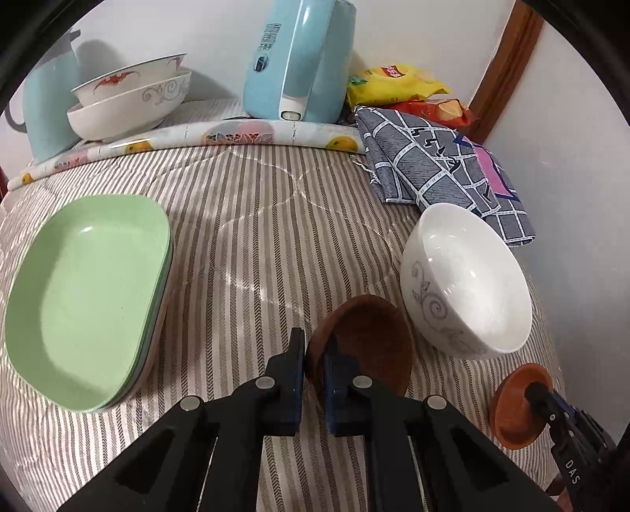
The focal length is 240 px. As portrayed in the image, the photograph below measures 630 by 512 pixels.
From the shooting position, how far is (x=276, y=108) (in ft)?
0.80

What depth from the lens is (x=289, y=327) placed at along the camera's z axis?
0.15 m

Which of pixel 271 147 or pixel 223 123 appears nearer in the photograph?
pixel 223 123

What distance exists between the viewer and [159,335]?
0.11 metres

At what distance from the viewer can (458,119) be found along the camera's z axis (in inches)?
9.38

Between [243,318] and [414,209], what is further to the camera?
[414,209]

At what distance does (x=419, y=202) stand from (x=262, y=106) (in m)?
0.22

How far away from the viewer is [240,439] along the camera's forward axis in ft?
0.17

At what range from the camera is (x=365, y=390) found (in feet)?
0.24

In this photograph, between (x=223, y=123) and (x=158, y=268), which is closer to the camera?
(x=158, y=268)

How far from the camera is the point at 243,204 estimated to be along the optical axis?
0.20m

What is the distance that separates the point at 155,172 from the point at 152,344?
19.3 centimetres

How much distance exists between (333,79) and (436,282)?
0.902 ft

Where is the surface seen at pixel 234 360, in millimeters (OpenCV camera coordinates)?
(-45, 51, 133)

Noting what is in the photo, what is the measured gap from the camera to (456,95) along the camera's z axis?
14.19 inches

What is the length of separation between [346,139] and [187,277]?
0.752 feet

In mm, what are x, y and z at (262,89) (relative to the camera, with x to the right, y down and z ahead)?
(-61, -230, 232)
